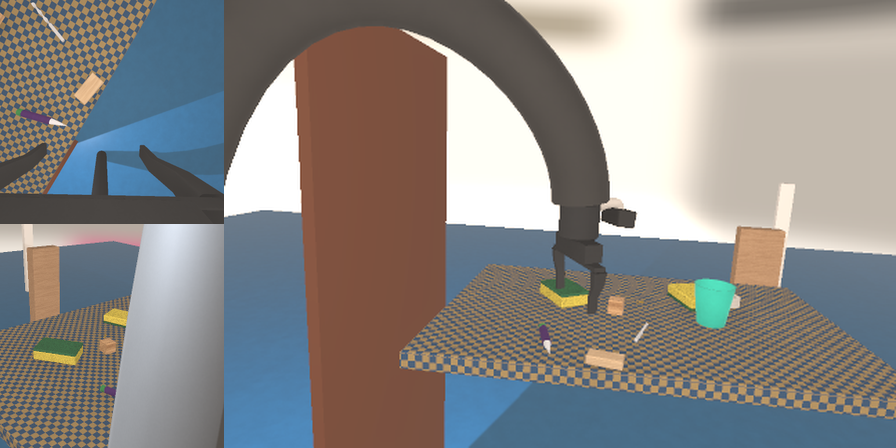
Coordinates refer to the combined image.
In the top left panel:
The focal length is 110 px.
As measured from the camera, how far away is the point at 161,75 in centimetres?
92.2

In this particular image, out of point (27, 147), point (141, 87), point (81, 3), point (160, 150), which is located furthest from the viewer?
point (160, 150)

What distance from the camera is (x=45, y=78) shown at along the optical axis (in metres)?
0.205

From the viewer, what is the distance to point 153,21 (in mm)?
866

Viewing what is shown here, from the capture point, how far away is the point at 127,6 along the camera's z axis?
0.663ft

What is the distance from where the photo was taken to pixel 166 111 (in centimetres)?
96.4

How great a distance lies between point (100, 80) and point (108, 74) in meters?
0.025

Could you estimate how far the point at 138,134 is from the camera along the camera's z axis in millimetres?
970

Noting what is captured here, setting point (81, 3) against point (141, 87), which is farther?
point (141, 87)

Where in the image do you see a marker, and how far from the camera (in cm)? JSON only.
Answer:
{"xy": [38, 117], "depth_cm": 20.0}

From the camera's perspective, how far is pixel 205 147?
1.032 meters

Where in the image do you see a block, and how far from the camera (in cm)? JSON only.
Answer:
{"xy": [88, 88], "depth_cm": 20.1}

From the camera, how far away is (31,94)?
207mm

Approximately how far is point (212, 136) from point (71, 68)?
128.7 cm

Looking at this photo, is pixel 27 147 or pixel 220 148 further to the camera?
pixel 220 148

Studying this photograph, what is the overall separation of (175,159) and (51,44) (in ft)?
3.952

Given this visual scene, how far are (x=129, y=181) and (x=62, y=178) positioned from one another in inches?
24.87

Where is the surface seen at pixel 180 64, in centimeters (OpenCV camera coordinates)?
(54.2, -38.3, 92.3)

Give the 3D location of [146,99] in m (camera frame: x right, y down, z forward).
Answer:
(0.282, -0.101, 0.938)
